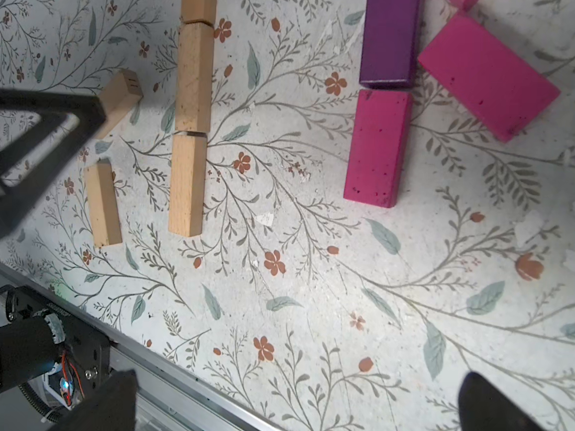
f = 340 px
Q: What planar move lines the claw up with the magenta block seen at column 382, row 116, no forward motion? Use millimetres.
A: 45 mm right, 44 mm up
